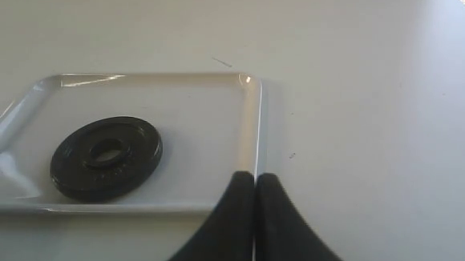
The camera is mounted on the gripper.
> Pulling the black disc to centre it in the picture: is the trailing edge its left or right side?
Left.
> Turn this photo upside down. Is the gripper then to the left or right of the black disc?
Left.
